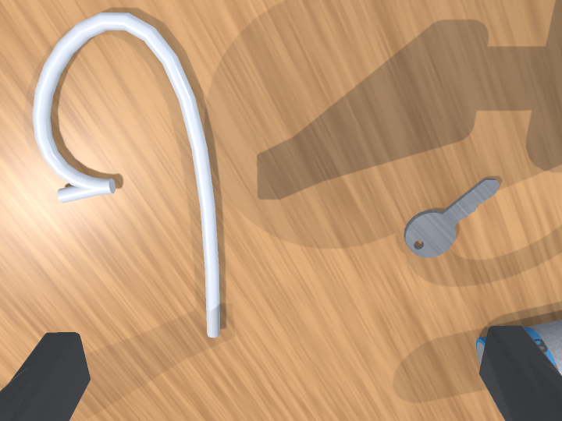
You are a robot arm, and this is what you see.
In this image, the depth of the key at pixel [445, 221] is roughly 17.5 centimeters.
The scene depth at pixel [162, 235] is 18.3 centimeters.
The camera sees pixel [120, 192] at a depth of 17.6 centimeters.
From the camera's viewpoint, the farther of pixel [279, 47] and pixel [454, 315] is pixel [454, 315].
The camera sees pixel [54, 198] at a depth of 17.8 centimeters.
Pixel [172, 111] appears at a camera distance of 16.4 centimeters.
Looking through the camera, pixel [279, 346] is about 20.3 centimeters away.
